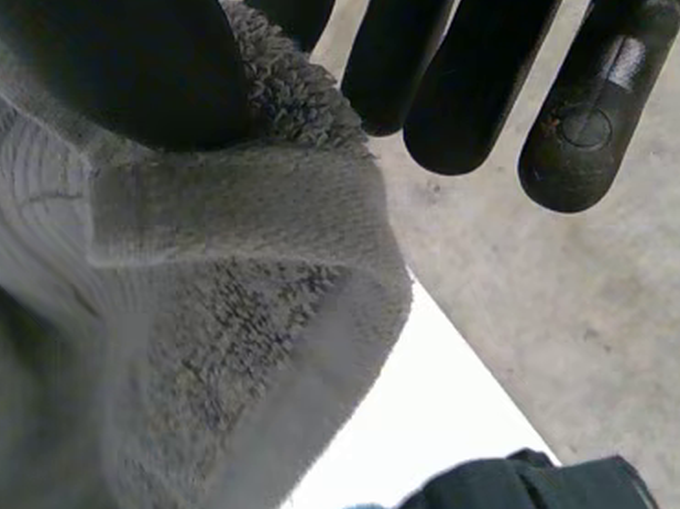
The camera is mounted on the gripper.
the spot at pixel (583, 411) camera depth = 0.71m
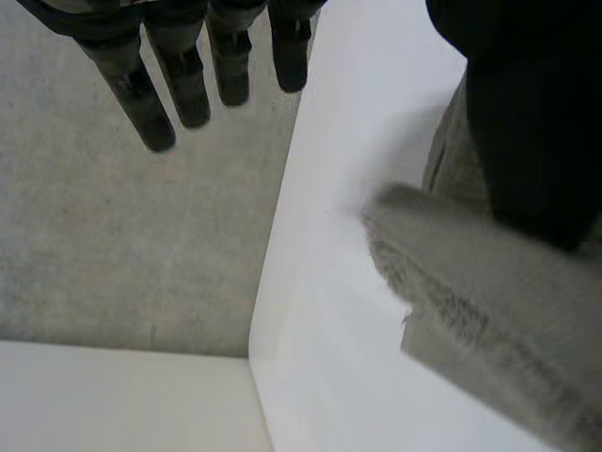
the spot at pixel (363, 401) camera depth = 0.23m
